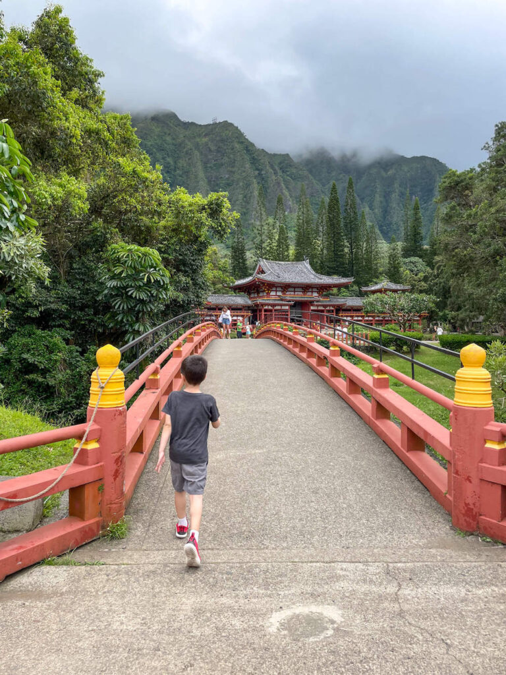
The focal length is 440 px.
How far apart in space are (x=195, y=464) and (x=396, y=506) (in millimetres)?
1851

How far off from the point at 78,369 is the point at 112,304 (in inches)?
94.7

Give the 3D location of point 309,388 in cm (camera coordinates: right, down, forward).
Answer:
(101, 90, 782)

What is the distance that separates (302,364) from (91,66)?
13979mm

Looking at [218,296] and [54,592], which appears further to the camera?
[218,296]

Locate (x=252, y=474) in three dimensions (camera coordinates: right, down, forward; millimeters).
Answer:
(-10, 1363, 4398)

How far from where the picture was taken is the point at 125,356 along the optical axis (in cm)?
1529

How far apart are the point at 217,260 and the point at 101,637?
57.7 meters

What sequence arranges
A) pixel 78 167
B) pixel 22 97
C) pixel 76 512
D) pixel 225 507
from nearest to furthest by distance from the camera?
pixel 76 512 < pixel 225 507 < pixel 22 97 < pixel 78 167

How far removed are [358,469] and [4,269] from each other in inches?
317

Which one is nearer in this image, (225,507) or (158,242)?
(225,507)

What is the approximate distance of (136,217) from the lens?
54.1ft

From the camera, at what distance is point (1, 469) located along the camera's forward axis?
5.43 metres

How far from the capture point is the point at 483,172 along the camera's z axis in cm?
2473

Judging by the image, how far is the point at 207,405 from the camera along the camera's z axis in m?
3.13

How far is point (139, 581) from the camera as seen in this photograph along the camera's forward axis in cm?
262

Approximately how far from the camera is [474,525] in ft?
10.5

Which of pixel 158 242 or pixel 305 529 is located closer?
pixel 305 529

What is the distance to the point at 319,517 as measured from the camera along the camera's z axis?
11.7 feet

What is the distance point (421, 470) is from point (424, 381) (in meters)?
12.9

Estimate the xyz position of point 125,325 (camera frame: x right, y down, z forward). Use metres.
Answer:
(-4.33, -0.39, 14.98)

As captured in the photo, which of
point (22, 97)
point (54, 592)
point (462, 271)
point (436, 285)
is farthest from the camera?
point (436, 285)

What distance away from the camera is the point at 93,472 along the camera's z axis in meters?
3.14
